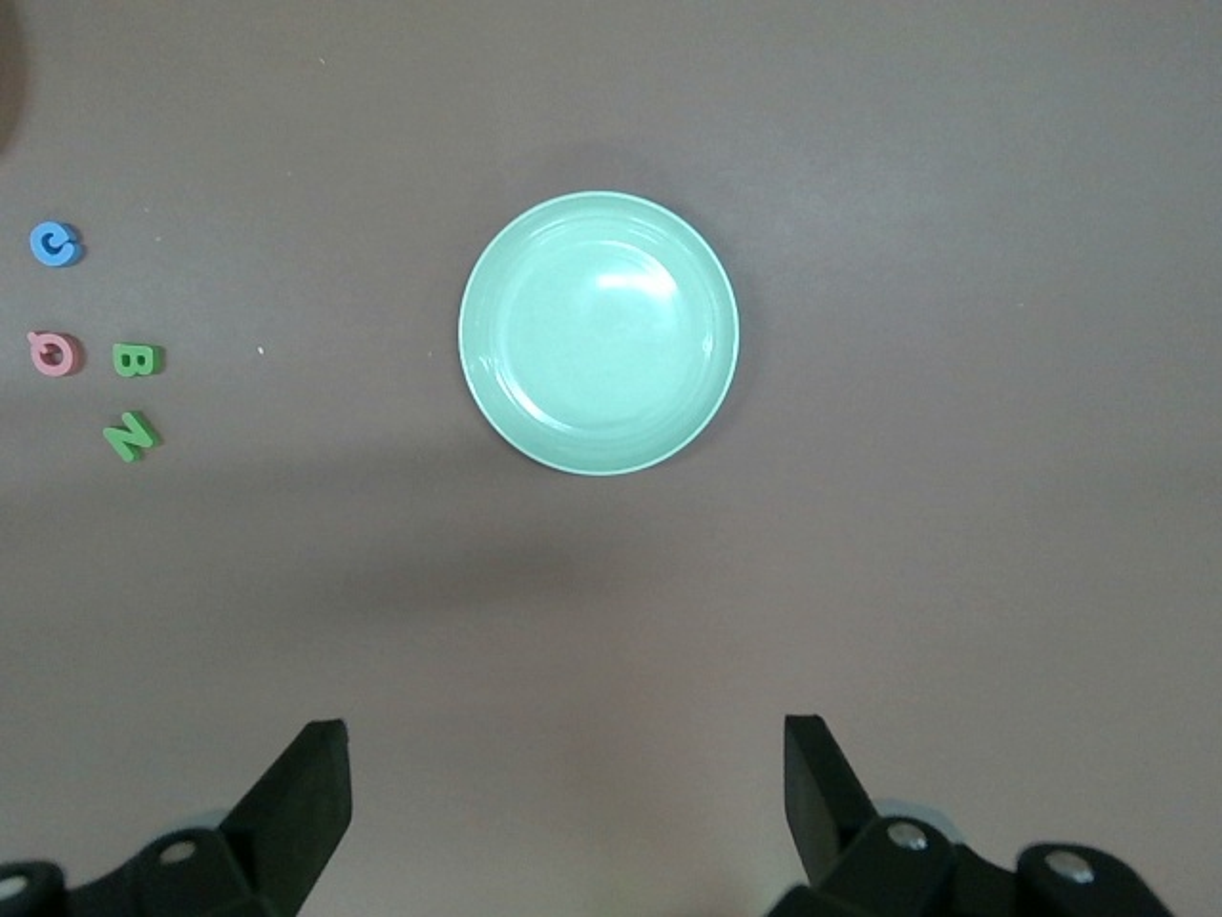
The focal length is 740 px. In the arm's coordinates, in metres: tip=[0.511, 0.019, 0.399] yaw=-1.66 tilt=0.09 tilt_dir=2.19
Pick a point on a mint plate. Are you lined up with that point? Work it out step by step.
Mint plate: pixel (596, 331)
Where the gripper would land: (630, 451)
Offset right in the picture ≈ -0.024 m
Offset up in the picture ≈ 0.087 m
Picture right, in the arm's axes = (cos(yaw), sin(yaw)) = (cos(-1.66), sin(-1.66)) = (-0.089, -0.996)
Picture up, in the arm's axes = (-sin(yaw), cos(yaw)) = (0.996, -0.089)
Move = offset right · picture right + offset up · picture up = -0.024 · (-0.089, -0.996) + 0.087 · (0.996, -0.089) = (0.089, 0.016) m
New position = tip + move = (0.511, 0.019) + (0.089, 0.016) = (0.600, 0.035) m
Distance to move = √(0.089² + 0.016²) = 0.090 m
Lined up (within 0.02 m)? 0.090 ≥ 0.02, so no
